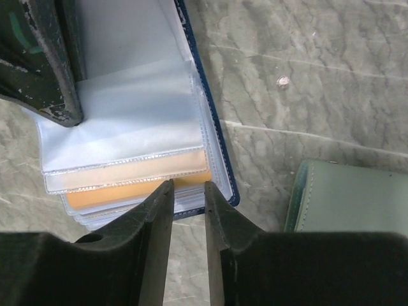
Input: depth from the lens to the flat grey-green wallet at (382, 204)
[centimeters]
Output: 15.1 cm
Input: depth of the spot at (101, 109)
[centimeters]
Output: 14.4 cm
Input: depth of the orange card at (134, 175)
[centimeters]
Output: 14.9 cm
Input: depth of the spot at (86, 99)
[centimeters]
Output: 14.3 cm
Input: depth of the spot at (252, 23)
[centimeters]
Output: 14.5 cm
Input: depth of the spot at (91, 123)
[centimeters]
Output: 14.6 cm
